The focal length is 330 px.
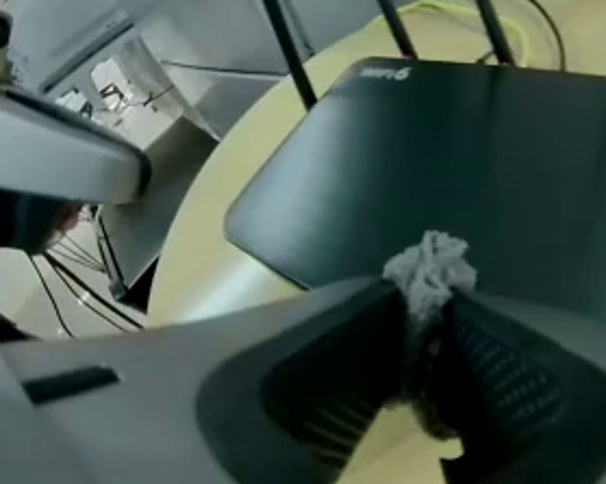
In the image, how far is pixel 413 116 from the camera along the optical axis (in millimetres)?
180

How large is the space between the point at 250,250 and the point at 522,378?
0.490 ft

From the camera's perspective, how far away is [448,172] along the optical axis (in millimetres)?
152

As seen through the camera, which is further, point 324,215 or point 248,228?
point 248,228

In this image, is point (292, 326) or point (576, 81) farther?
point (576, 81)

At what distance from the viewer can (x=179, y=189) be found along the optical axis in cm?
79.2

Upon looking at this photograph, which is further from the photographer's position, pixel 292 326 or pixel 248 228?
pixel 248 228

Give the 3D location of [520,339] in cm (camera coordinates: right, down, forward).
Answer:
(4.8, 2.7, 7.0)

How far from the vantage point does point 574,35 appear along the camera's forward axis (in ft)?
0.62

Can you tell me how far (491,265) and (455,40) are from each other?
264 millimetres

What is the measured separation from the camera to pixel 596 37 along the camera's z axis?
176 millimetres

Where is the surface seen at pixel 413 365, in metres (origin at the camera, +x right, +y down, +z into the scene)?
(0.036, 0.046, 0.119)

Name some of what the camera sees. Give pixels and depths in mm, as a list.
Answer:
- cloth (428,268): 113 mm

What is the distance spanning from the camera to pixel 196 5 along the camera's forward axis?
0.42 m

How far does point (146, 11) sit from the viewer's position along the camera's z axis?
0.55 metres

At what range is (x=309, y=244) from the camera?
17.6cm

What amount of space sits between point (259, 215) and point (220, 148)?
6.68 inches

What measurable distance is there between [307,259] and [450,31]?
0.28 metres
